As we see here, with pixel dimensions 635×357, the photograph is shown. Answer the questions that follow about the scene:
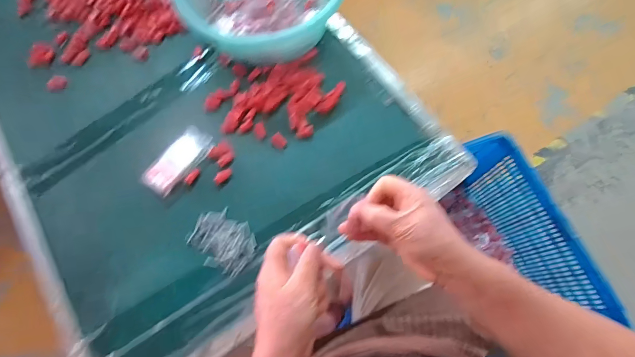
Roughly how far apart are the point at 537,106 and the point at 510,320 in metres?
1.489

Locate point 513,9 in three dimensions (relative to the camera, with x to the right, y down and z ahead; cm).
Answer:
(86.1, -74.6, 147.6)

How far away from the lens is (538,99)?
1.485 meters

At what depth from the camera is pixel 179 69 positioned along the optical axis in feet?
1.893

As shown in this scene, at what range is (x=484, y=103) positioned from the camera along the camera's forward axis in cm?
159.3

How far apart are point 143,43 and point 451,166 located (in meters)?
0.569

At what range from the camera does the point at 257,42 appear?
1.749ft

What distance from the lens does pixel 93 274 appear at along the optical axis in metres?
0.454

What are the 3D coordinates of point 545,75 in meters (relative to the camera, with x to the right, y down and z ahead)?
(0.988, -0.446, 1.454)

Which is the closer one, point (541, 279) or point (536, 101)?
point (541, 279)

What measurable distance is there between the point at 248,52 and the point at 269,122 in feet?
0.387

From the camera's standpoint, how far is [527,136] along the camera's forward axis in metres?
1.532

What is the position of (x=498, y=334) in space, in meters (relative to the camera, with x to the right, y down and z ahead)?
(0.164, 0.141, 0.303)

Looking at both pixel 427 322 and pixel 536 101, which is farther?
pixel 536 101

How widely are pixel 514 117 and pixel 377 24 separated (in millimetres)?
815

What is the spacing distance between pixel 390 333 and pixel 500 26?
61.11 inches

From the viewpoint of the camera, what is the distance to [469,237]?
1.246 m

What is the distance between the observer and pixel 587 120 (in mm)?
1359

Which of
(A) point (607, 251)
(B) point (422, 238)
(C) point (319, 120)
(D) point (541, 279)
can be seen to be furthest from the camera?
(A) point (607, 251)

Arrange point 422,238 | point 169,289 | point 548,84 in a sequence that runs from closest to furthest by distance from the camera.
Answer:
point 422,238 → point 169,289 → point 548,84

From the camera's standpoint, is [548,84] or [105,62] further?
[548,84]

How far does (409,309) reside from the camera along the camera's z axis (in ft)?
1.615

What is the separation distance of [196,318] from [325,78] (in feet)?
1.325
